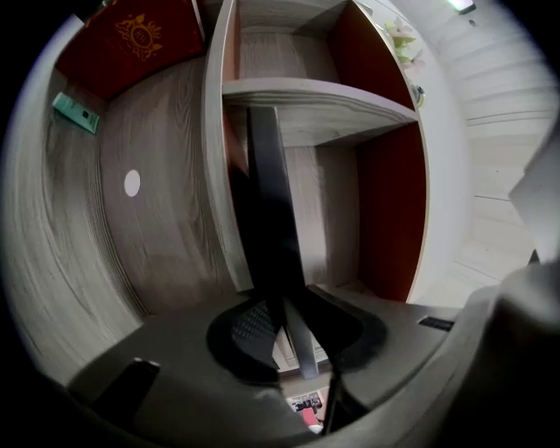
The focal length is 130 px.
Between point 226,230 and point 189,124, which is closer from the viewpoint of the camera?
point 226,230

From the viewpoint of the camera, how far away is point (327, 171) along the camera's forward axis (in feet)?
0.678

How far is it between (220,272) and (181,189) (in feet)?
0.499

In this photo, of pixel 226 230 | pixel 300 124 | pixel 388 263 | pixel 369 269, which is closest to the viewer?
pixel 226 230

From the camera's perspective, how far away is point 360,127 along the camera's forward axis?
124mm

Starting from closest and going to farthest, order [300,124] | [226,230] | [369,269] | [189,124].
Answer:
1. [226,230]
2. [300,124]
3. [189,124]
4. [369,269]

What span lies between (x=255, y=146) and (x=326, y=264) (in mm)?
236

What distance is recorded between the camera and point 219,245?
0.199 metres

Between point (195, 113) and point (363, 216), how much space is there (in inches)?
13.45

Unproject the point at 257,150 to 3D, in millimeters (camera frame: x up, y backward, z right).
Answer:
(45, -75, -16)

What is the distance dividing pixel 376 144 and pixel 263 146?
0.190 metres

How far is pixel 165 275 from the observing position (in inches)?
7.64

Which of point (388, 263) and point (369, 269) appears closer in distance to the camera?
point (388, 263)

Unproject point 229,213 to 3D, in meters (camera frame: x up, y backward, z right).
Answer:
(0.006, -0.079, -0.034)

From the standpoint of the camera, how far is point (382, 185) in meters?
0.172

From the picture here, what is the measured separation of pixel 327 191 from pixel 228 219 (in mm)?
181

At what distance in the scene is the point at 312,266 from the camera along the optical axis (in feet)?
0.786

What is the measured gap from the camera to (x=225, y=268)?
8.21 inches

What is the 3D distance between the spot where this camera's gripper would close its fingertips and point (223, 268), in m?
0.150

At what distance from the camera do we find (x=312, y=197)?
0.698 ft

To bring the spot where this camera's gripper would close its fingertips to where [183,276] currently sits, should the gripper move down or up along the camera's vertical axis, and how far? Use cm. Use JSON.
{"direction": "down", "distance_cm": 4.5}

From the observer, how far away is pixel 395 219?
6.35 inches

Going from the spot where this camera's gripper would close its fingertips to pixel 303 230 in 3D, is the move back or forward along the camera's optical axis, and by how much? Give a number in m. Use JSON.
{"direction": "forward", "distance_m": 0.112}

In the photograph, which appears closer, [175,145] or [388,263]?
[175,145]

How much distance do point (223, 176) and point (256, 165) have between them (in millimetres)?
22

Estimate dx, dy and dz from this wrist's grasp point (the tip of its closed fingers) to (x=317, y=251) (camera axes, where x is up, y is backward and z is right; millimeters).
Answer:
(1, -125, 53)

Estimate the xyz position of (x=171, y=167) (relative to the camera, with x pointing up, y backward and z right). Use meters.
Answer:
(0.087, -0.161, -0.175)
